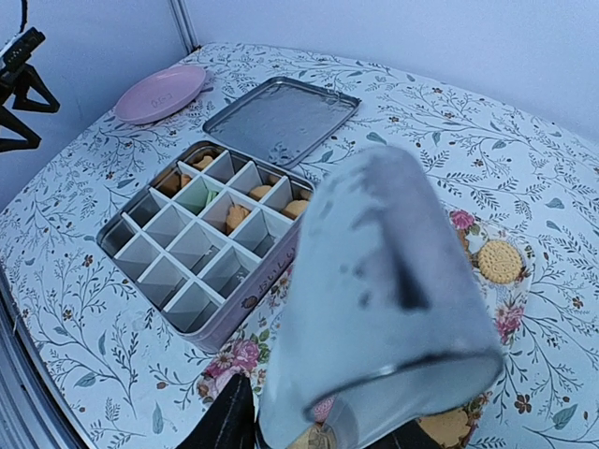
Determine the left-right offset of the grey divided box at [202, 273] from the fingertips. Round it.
3 in left
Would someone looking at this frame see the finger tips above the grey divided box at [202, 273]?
no
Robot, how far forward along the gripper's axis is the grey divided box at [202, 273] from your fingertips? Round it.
6 in
